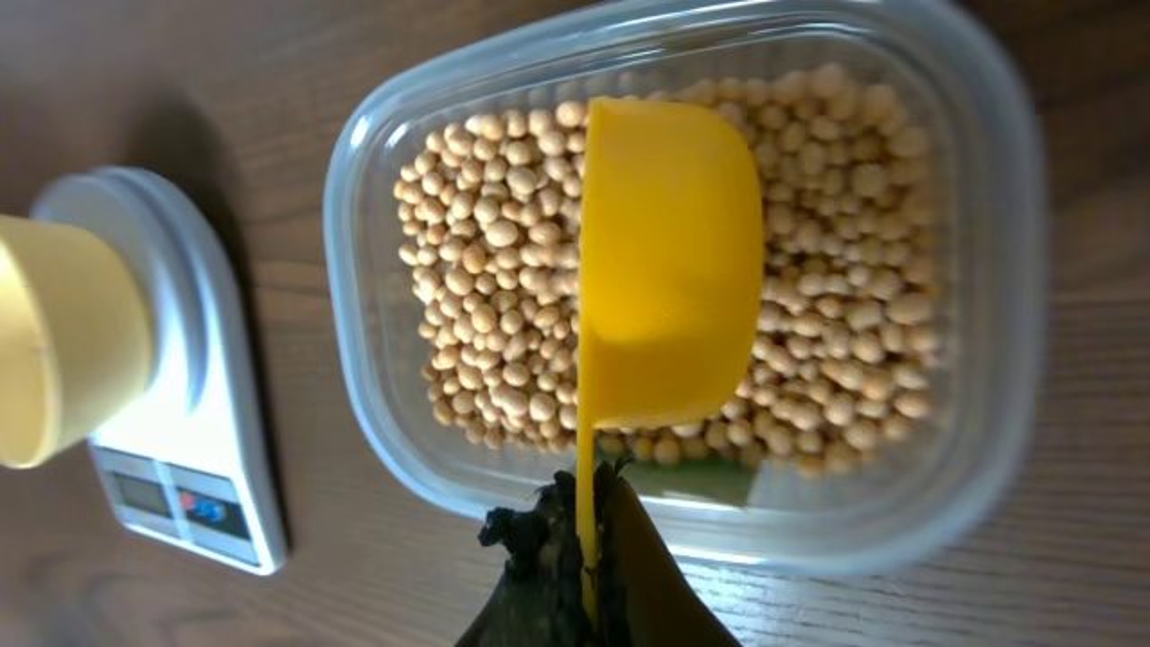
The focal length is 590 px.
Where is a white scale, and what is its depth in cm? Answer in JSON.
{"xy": [176, 448], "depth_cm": 31.5}
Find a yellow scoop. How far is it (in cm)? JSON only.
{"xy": [672, 209], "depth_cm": 9.8}
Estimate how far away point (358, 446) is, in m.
0.281
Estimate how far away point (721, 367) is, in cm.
10.2
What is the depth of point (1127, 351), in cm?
14.4
